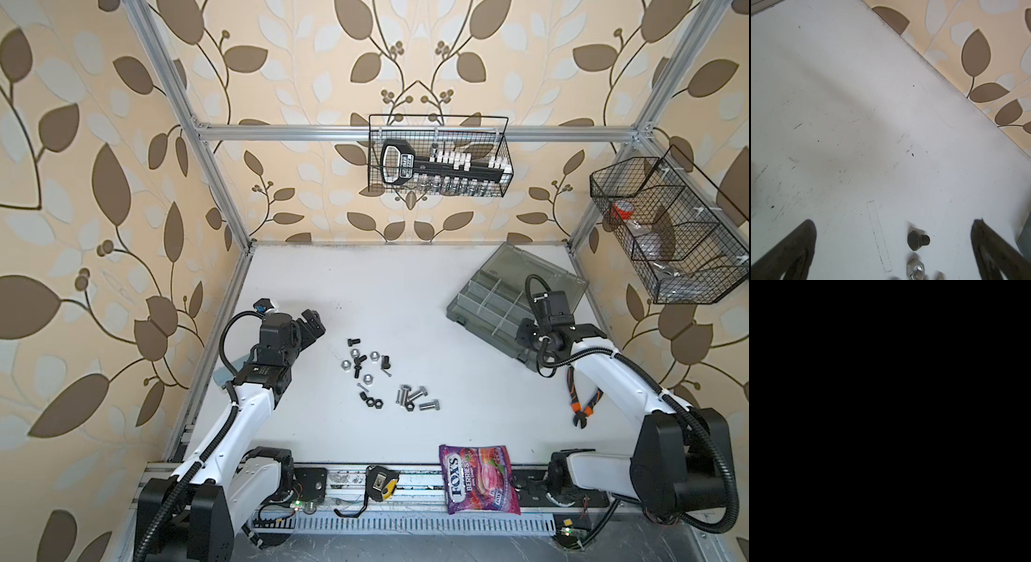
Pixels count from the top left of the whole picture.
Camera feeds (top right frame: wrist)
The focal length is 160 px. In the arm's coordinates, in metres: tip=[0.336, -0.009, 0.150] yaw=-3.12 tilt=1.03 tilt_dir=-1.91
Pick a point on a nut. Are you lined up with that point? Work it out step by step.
Nut: pixel (916, 270)
Where the gripper would land, going straight down: (837, 227)
Error right in the picture ≈ 0.114 m
Error up in the picture ≈ -0.051 m
Picture right, in the arm's axes = (cos(yaw), sin(yaw)) = (cos(-3.12), sin(-3.12)) = (-1.000, -0.022)
Picture up, in the arm's axes = (-sin(yaw), cos(yaw)) = (0.022, -1.000)
Move = error right × picture right + error up × picture up = 0.114 × (-1.000, -0.022) + (-0.051) × (0.022, -1.000) = (-0.115, 0.048) m
Target = tip + move = (0.336, -0.009) + (-0.115, 0.048) = (0.221, 0.039) m
Distance to move = √((-0.115)² + 0.048²) = 0.125 m
Lined up (within 0.02 m)? 0.125 ≥ 0.02, so no
